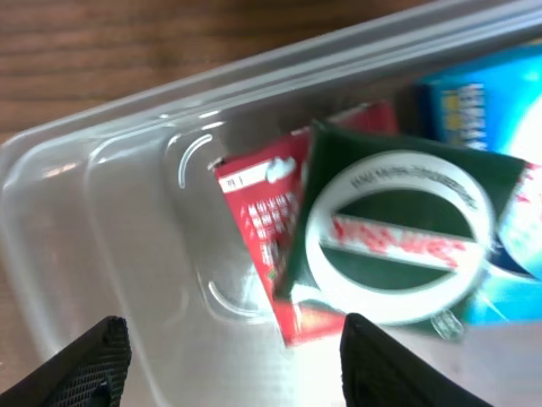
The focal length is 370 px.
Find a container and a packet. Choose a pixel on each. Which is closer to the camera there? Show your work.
Container: at (113, 225), depth: about 20.4 cm
Packet: at (407, 197), depth: about 10.8 cm
Compare the depths: 10.8 < 20.4
Closer to the camera: packet
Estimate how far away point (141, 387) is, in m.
0.233
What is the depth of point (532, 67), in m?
0.123
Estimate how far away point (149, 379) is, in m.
0.230
